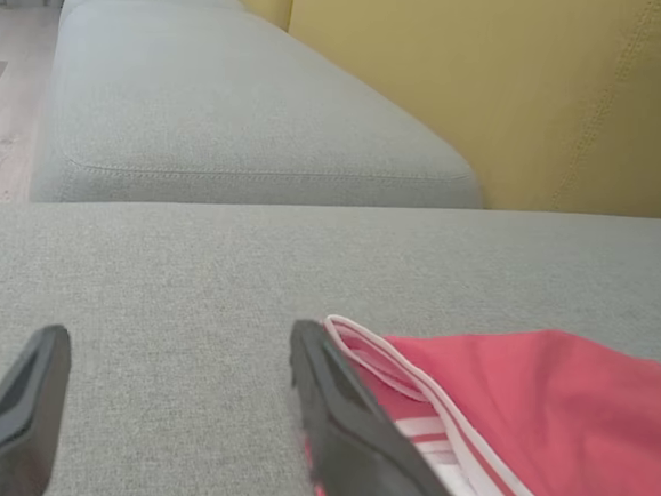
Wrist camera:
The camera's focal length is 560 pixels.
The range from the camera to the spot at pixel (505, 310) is 38.9 centimetres.
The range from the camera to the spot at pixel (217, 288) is 34.2 centimetres.
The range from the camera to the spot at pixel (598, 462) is 24.8 centimetres.
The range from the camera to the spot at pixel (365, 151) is 73.3 centimetres.
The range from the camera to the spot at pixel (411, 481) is 7.4 centimetres.
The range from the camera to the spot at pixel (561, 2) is 76.1 centimetres.
